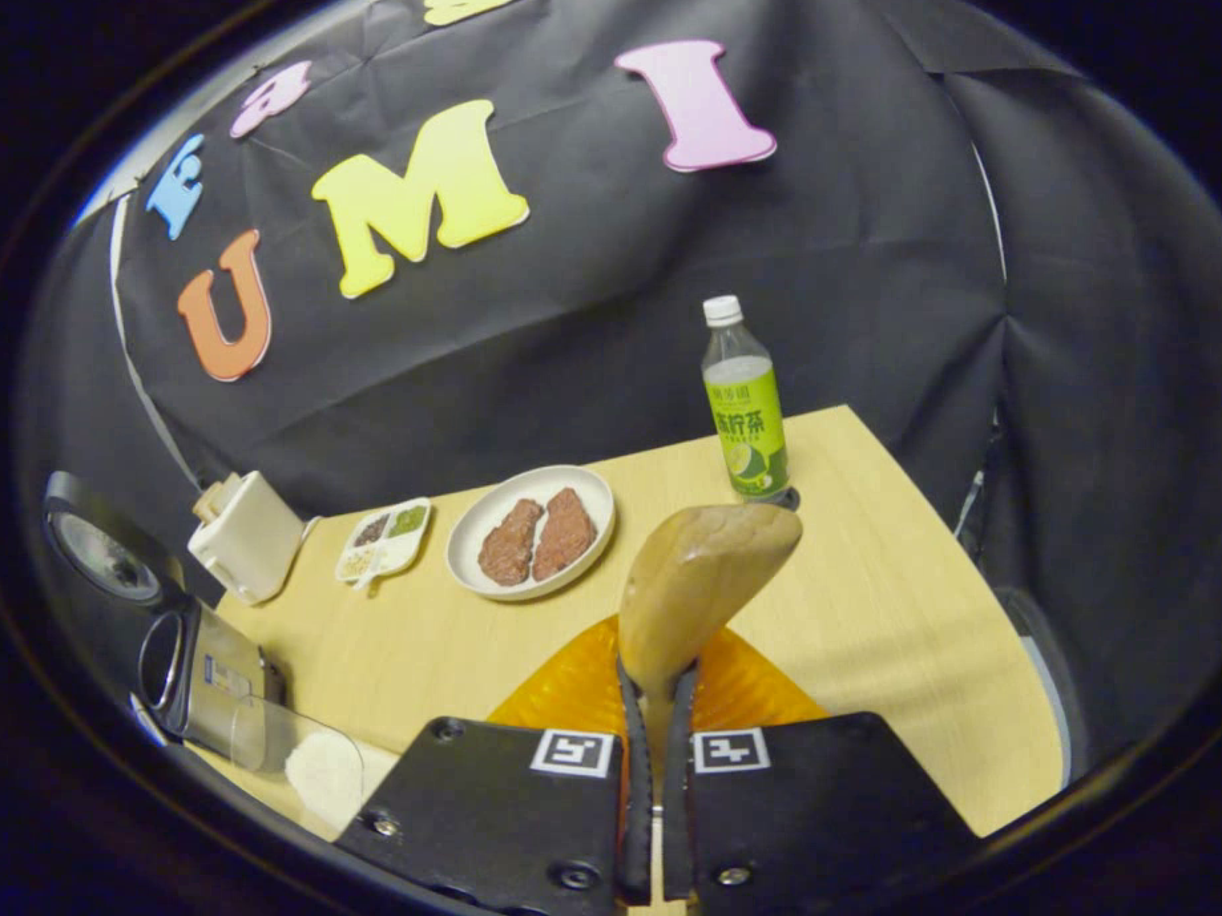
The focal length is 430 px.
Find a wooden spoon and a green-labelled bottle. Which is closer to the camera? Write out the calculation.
Wooden spoon: at (720, 547), depth ≈ 8.4 cm
Green-labelled bottle: at (737, 367), depth ≈ 33.9 cm
Compare the depths: 8.4 < 33.9
Answer: wooden spoon
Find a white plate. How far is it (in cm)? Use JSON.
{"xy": [548, 480], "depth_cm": 51.9}
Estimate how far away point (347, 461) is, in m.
0.680
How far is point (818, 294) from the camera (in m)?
0.583
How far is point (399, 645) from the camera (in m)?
0.354
